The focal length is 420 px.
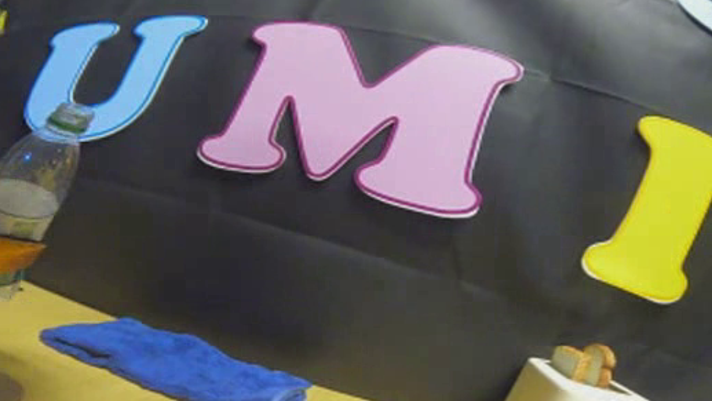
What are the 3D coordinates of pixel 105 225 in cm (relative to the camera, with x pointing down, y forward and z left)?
(1.7, 57.3, 39.0)

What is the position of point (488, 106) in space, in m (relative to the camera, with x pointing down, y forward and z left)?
(-0.152, 0.514, -0.171)

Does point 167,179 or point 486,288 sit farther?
point 167,179

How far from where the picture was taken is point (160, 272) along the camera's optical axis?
55.3 centimetres

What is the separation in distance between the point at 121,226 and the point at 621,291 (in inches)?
28.72

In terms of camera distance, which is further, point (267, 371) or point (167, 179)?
point (167, 179)

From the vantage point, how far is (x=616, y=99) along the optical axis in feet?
1.611

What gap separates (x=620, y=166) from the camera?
481 millimetres

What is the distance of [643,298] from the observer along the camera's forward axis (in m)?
0.458

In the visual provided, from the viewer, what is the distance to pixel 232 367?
47.4cm

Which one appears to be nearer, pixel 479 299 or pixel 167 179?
pixel 479 299

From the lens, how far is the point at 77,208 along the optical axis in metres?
0.585

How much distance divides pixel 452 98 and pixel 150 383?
1.740 feet

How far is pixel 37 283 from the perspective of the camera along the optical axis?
59.5 centimetres

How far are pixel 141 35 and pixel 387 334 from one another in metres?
0.700

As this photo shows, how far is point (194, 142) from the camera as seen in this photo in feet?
1.841

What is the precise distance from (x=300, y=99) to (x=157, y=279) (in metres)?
0.354

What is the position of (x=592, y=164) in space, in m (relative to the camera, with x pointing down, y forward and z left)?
(-0.083, 0.489, -0.314)

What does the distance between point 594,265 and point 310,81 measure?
45.8 centimetres

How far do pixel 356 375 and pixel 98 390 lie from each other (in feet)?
1.085

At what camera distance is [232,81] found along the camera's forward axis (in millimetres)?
568
